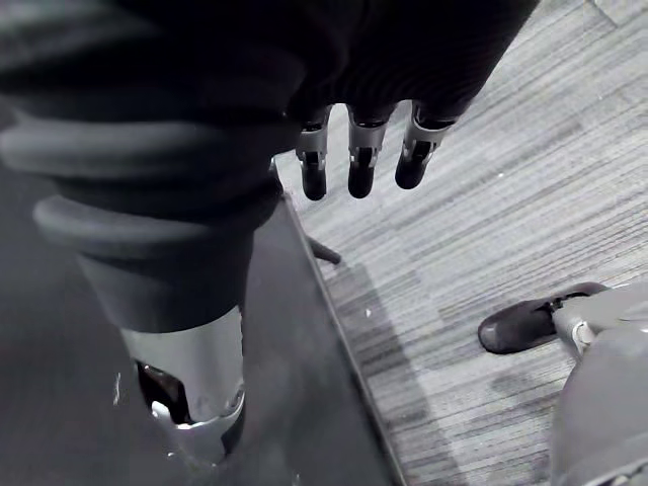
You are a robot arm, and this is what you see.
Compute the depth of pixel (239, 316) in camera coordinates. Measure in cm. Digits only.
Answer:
6.9
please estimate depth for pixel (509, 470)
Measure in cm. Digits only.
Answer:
48.6
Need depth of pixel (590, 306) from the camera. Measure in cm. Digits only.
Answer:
28.9
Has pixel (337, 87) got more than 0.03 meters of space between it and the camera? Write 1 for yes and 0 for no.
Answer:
1
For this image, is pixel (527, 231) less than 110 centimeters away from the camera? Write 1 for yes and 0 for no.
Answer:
1
